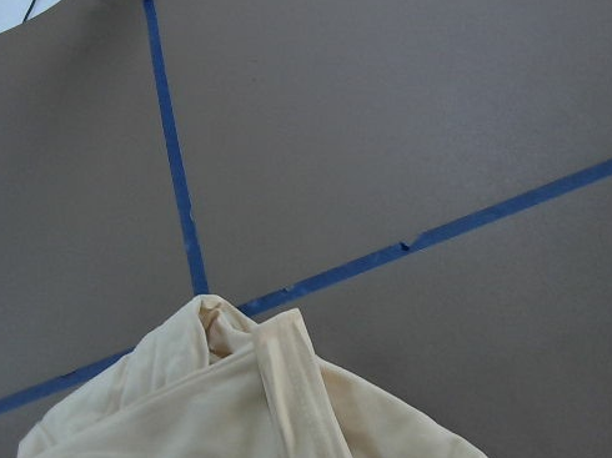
depth at point (431,280) (inches) = 13
point (556,33) observed depth (inches) = 15
the shirt seen at (216,453) camera depth (inches) = 11
straight-line distance the shirt seen at (216,453) to point (450,171) (inches) = 8
which farther point (414,96) vs point (470,217) = point (414,96)
point (450,171) range from camera (inches) = 14
farthest of point (210,155) and point (561,303) = point (210,155)
